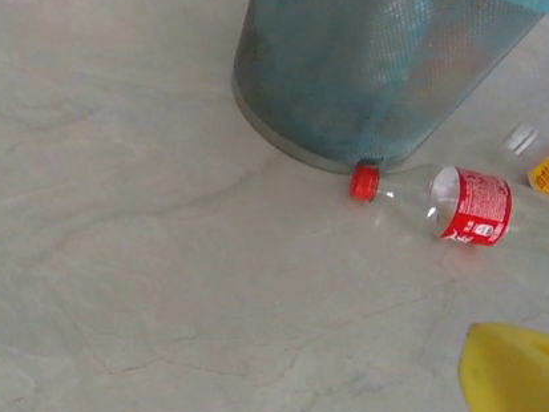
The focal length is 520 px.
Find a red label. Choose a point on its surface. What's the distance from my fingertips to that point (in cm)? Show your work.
Where the fingertips would meet: at (217, 352), depth ≈ 9.3 cm
Red label: at (481, 218), depth ≈ 43.7 cm
Ahead = object depth - fingertip depth = 43.7 - 9.3 = 34.4 cm
Right of the fingertips ≈ 22.6 cm
Down from the fingertips ≈ 1.9 cm
Distance = √(ahead² + right² + down²) = √(34.4² + 22.6² + 1.9²) = 41.2 cm
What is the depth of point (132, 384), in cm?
34.2
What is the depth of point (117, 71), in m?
0.520
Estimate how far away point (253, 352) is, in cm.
37.3
